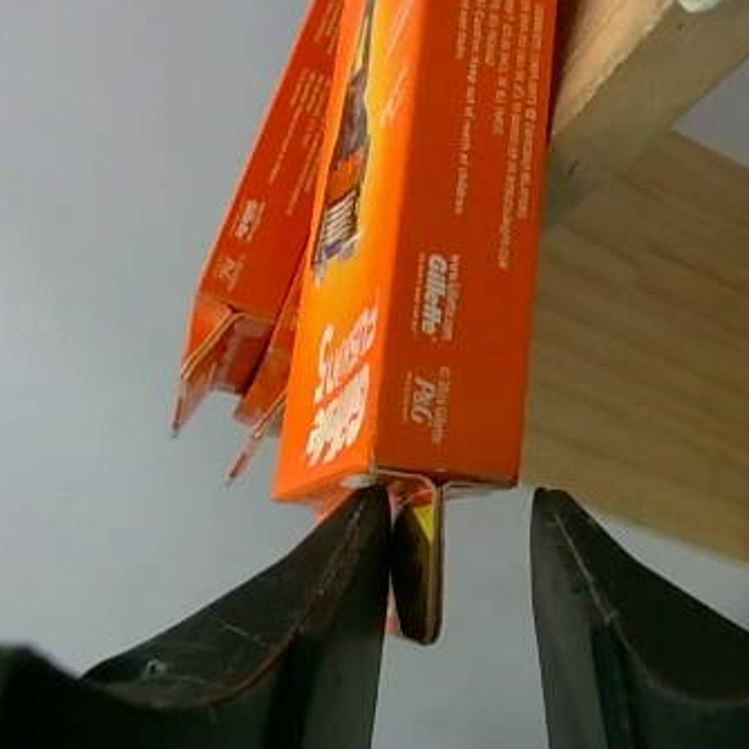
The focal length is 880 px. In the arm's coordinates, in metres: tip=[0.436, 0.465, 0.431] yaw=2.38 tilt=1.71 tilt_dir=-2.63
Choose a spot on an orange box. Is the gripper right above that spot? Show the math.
Orange box: pixel (419, 271)
Spot straight below the gripper: (445, 492)
Error right in the picture ≈ 0.031 m, after correcting for the viewing angle (in raw pixels, the point is left of the landing spot)
Error up in the picture ≈ 0.008 m
Picture right, in the arm's axes = (cos(yaw), sin(yaw)) = (cos(2.38), sin(2.38)) = (-0.724, 0.690)
Picture up, in the arm's axes = (-sin(yaw), cos(yaw)) = (-0.690, -0.724)
Move = error right · picture right + error up · picture up = 0.031 · (-0.724, 0.690) + 0.008 · (-0.690, -0.724) = (-0.028, 0.016) m
New position = tip + move = (0.436, 0.465) + (-0.028, 0.016) = (0.408, 0.481) m
Distance to move = √((-0.028)² + 0.016²) = 0.032 m
Lined up (within 0.02 m)? 0.032 ≥ 0.02, so no
